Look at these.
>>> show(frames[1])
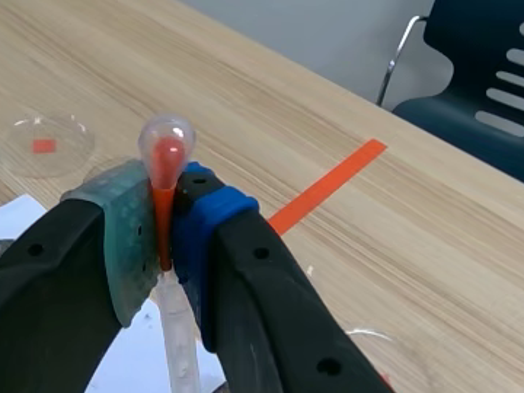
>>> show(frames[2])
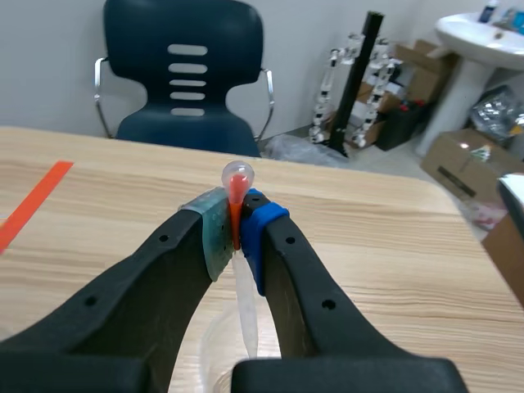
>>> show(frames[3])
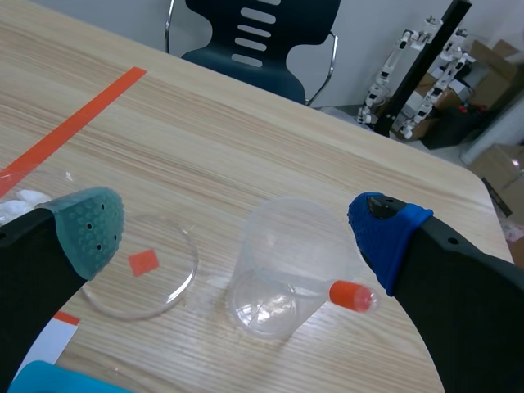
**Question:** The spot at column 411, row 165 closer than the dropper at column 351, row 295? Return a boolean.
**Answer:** false

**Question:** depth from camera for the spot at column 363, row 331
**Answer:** about 0.283 m

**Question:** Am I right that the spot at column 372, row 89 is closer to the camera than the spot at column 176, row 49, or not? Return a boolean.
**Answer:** false

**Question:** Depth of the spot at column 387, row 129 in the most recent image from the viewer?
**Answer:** about 1.819 m

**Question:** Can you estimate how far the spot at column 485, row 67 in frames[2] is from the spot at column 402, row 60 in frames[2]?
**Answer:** about 0.466 m

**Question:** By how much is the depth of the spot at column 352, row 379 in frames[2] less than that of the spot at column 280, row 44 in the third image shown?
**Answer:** 1.025 m

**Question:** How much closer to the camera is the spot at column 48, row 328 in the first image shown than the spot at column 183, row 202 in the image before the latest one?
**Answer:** 0.299 m

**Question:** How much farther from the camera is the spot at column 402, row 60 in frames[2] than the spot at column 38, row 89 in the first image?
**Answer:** 1.396 m

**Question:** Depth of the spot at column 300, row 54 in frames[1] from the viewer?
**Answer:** about 1.355 m

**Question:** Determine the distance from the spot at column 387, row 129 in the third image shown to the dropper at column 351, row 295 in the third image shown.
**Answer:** about 1.836 m

